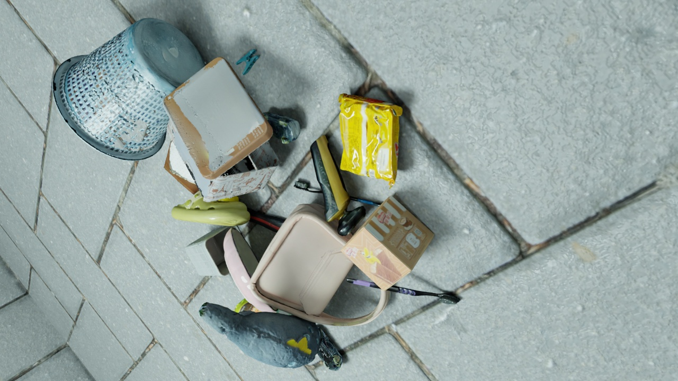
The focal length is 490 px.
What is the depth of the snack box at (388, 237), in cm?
75.4
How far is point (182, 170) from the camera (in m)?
1.041
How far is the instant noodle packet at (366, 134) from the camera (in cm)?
72.7
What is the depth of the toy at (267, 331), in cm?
86.9
